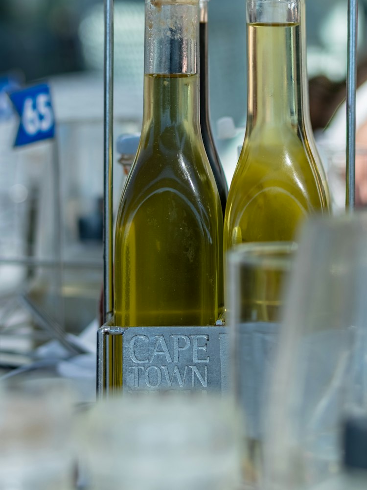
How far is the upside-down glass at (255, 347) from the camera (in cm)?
96.0
